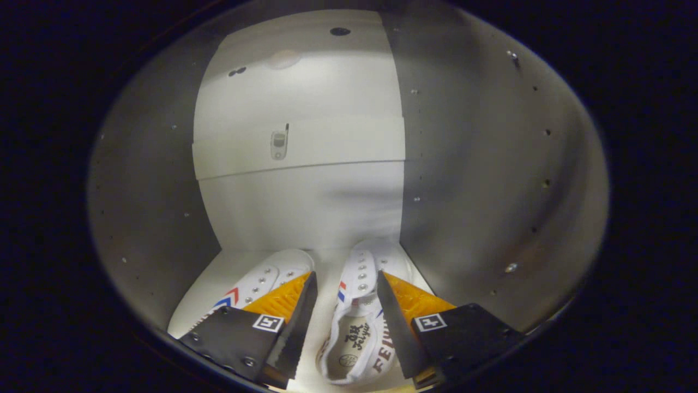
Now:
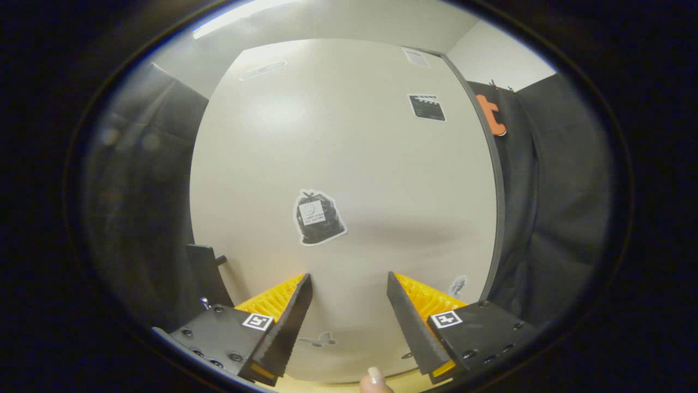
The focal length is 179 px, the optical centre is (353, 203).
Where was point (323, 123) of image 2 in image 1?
out of view
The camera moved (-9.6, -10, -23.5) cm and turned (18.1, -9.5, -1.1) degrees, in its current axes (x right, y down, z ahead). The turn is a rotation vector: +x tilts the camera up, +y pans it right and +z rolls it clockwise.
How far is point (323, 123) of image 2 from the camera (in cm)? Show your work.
Match in image 1: out of view, so can't triangulate
Depth ≈ 16.0 cm
